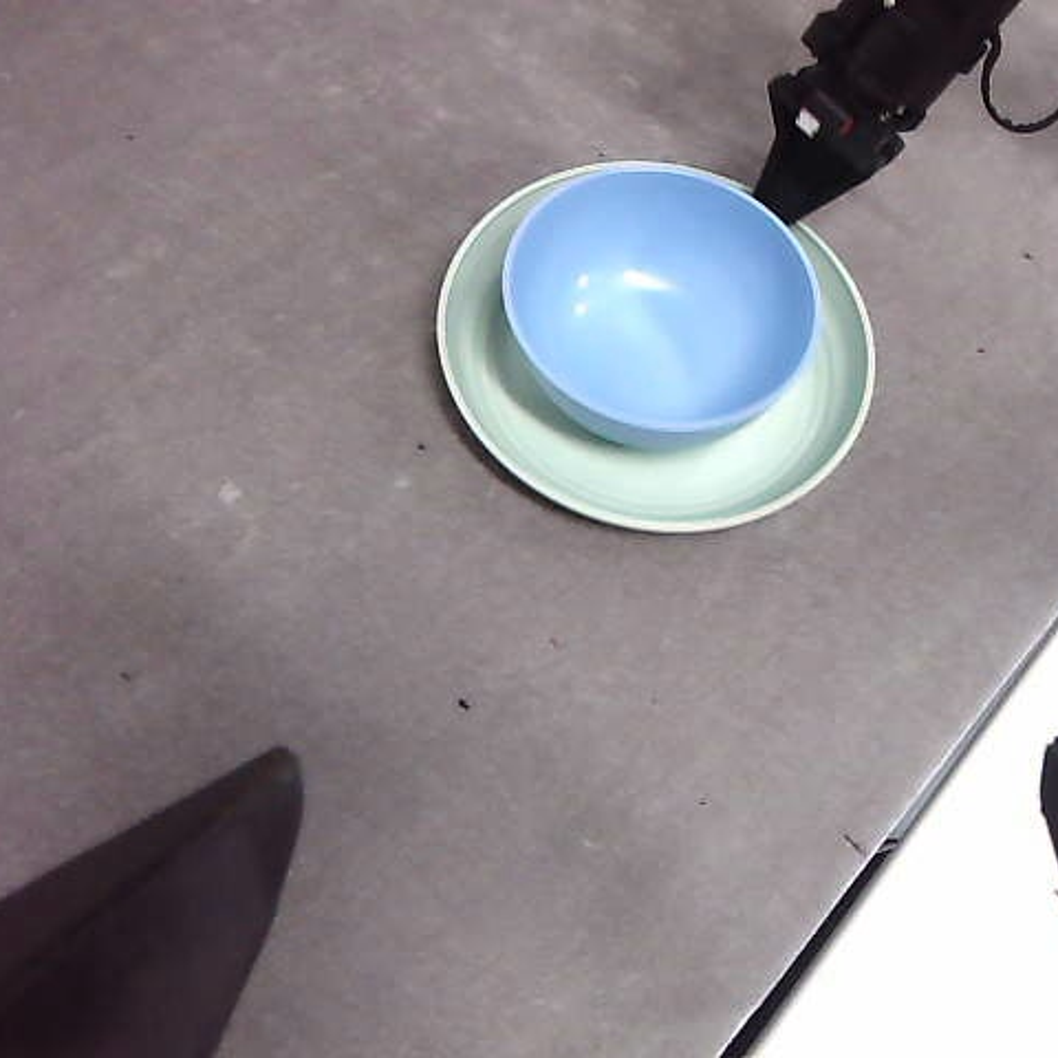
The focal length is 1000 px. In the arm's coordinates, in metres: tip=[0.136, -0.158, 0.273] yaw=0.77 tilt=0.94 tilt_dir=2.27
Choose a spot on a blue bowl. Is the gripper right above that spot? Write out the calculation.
Blue bowl: at (660, 296)
Where the gripper would land: (608, 1038)
Gap right in the image ≈ 0.015 m
Gap up in the image ≈ 0.329 m
Image right, in the arm's axes = (cos(yaw), sin(yaw)) = (cos(0.77), sin(0.77)) = (0.718, 0.696)
Image up, in the arm's axes = (-sin(yaw), cos(yaw)) = (-0.696, 0.718)
Move = gap right · image right + gap up · image up = 0.015 · (0.718, 0.696) + 0.329 · (-0.696, 0.718) = (-0.218, 0.247) m
Goal = tip + move = (0.136, -0.158) + (-0.218, 0.247) = (-0.082, 0.089) m
Distance to move = √((-0.218)² + 0.247²) = 0.329 m
Lined up (within 0.02 m)? 0.329 ≥ 0.02, so no
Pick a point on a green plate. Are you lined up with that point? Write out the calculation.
Green plate: at (662, 481)
Where the gripper would land: (608, 1038)
Gap right in the image ≈ 0.016 m
Gap up in the image ≈ 0.218 m
Image right, in the arm's axes = (cos(yaw), sin(yaw)) = (cos(0.77), sin(0.77)) = (0.718, 0.696)
Image up, in the arm's axes = (-sin(yaw), cos(yaw)) = (-0.696, 0.718)
Move = gap right · image right + gap up · image up = 0.016 · (0.718, 0.696) + 0.218 · (-0.696, 0.718) = (-0.140, 0.168) m
Goal = tip + move = (0.136, -0.158) + (-0.140, 0.168) = (-0.004, 0.010) m
Distance to move = √((-0.140)² + 0.168²) = 0.219 m
Lined up (within 0.02 m)? 0.219 ≥ 0.02, so no
